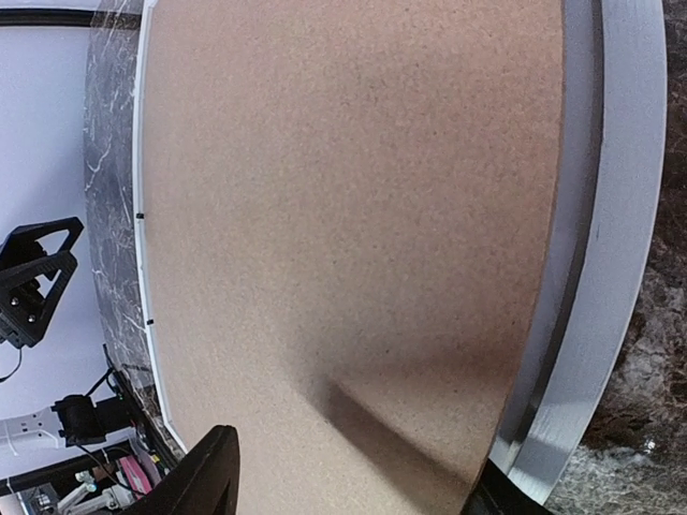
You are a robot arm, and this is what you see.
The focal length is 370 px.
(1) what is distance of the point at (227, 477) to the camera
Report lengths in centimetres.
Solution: Approximately 8.3cm.
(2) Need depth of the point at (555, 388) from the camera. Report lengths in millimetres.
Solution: Looks like 88mm.
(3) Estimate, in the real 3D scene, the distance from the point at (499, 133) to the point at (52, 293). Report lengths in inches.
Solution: Roughly 12.7in in a straight line.
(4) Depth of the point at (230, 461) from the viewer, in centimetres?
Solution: Approximately 8.7cm.
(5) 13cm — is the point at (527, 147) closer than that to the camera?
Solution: yes
